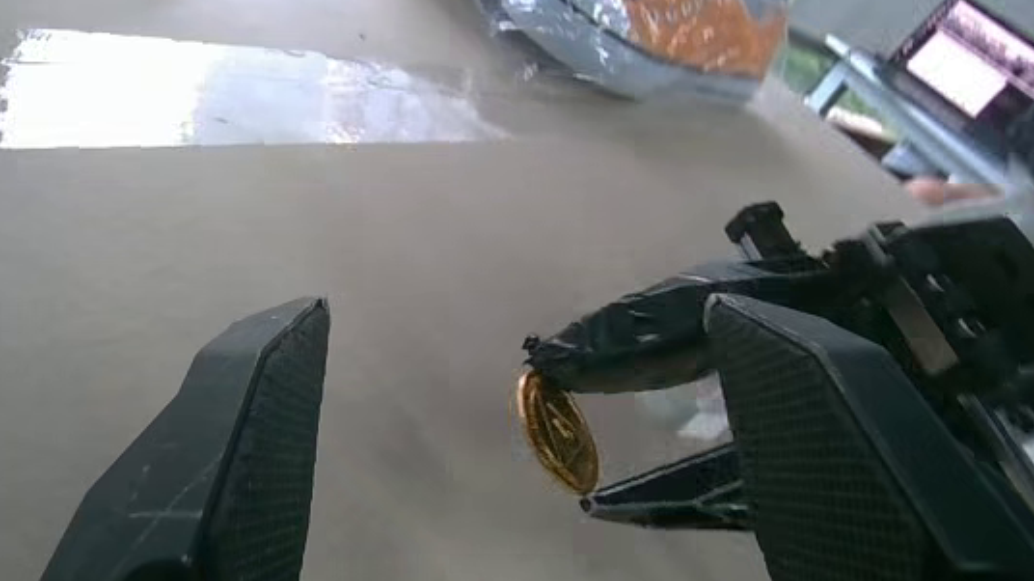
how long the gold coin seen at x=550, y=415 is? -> Roughly 0.9 inches at its longest.
